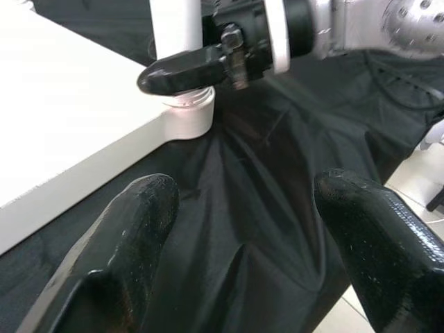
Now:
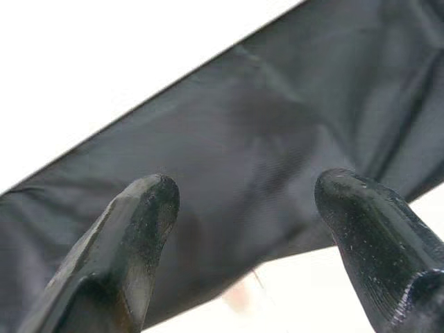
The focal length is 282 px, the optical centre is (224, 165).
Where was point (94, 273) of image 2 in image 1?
on the gripper
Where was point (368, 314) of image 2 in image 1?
on the gripper
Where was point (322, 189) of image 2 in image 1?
on the gripper
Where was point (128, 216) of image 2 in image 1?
on the gripper
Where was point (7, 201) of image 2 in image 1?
out of view
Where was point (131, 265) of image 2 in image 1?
on the gripper
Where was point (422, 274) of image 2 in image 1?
on the gripper
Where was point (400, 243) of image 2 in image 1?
on the gripper
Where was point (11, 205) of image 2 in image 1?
out of view
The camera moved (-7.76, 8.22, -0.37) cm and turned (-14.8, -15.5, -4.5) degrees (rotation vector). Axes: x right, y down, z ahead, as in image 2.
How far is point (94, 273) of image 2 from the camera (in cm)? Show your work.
Match in image 1: it moves with the camera, so can't triangulate
Estimated depth ~ 5.5 cm
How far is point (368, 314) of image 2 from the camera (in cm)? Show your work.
Match in image 1: it moves with the camera, so can't triangulate
Estimated depth ~ 7.1 cm
